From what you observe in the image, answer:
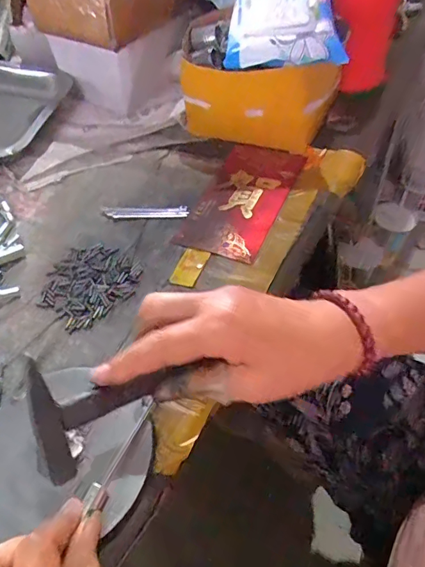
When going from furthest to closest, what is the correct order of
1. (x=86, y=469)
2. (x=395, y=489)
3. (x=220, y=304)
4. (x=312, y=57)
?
(x=395, y=489) > (x=312, y=57) > (x=86, y=469) > (x=220, y=304)

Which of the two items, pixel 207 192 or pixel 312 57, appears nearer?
pixel 312 57

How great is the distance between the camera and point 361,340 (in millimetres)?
285

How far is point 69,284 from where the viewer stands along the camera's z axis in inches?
16.58

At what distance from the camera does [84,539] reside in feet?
0.857

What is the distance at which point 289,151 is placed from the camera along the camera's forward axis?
0.504 metres

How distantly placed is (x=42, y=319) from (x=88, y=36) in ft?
1.074

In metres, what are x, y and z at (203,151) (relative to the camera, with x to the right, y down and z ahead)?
(-0.012, -0.166, 0.556)

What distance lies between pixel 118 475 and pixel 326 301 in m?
0.185

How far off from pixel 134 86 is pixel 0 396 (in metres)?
0.411

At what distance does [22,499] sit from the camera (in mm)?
295

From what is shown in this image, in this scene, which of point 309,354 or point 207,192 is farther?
point 207,192

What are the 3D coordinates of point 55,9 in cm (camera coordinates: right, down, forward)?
(-17.5, -30.6, 49.4)

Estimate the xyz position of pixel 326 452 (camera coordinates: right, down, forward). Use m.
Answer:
(0.121, 0.178, 0.474)

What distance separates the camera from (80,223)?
18.39 inches

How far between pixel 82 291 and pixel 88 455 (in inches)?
6.05

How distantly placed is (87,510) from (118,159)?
39.4 centimetres

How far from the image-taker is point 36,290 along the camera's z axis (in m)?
0.423

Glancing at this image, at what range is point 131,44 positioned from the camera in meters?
0.547

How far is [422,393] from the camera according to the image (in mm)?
451

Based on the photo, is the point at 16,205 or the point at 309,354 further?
the point at 16,205

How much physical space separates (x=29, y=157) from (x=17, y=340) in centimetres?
27.2

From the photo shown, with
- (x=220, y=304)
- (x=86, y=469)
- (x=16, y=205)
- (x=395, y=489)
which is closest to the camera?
(x=220, y=304)
